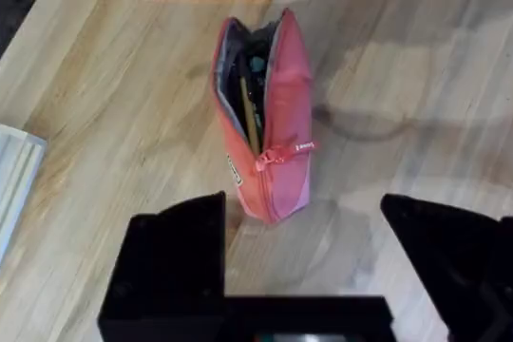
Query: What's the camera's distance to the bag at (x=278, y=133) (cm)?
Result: 34 cm
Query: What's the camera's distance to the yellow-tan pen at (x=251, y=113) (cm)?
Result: 39 cm
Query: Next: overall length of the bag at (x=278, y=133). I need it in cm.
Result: 22 cm
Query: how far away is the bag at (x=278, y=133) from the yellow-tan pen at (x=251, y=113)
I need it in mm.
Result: 63 mm
